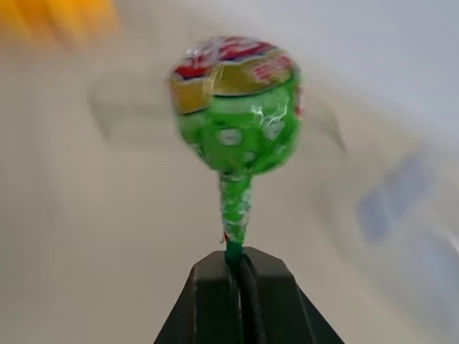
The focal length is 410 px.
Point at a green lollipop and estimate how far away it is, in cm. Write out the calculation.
Location: (236, 84)
Endpoints: (201, 158), (299, 122)
Span in the image = sqrt((299 - 201)**2 + (158 - 122)**2) = 104 px
Actual span ~ 2.4 cm
Depth = focal length * actual span / span in the image = 410 * 2.4 / 104 = 9.5 cm
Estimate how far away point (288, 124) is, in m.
0.090
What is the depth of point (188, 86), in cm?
9.1
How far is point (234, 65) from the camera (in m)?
0.090
